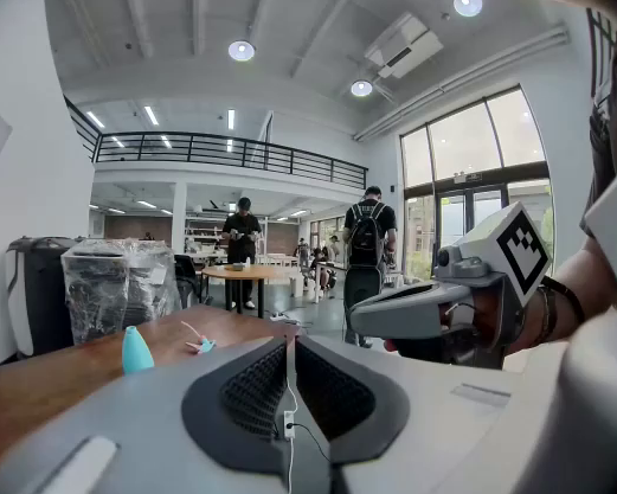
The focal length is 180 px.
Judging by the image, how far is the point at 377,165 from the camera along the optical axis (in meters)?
5.11

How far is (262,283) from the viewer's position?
204.6 cm

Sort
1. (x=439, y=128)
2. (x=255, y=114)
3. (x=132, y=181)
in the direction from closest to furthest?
(x=132, y=181), (x=439, y=128), (x=255, y=114)

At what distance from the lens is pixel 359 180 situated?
5331 millimetres

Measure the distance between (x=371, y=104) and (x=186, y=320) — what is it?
6451mm

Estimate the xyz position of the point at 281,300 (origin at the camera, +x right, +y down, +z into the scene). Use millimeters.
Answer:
(-499, 997, 3217)

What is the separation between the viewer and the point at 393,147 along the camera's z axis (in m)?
4.52

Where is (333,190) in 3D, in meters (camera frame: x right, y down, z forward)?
(0.693, -1.558, 4.785)

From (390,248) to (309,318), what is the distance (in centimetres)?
157.6

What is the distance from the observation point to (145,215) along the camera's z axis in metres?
4.24

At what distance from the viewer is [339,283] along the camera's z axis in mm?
4055

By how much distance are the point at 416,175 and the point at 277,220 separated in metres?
4.17

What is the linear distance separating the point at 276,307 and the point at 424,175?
460.9cm

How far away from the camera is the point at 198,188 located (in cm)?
368.0

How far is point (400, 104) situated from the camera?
11.883 ft

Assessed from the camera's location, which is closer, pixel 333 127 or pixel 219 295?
pixel 219 295

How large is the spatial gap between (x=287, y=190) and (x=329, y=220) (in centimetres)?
201.4

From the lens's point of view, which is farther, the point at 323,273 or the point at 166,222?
the point at 166,222

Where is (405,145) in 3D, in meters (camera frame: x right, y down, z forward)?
(2.808, -2.883, 4.441)

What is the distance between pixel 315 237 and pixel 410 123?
4236mm

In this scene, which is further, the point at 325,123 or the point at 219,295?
the point at 325,123

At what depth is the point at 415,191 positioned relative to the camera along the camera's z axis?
14.062ft

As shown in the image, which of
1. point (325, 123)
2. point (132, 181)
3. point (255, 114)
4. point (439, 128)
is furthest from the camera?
point (325, 123)
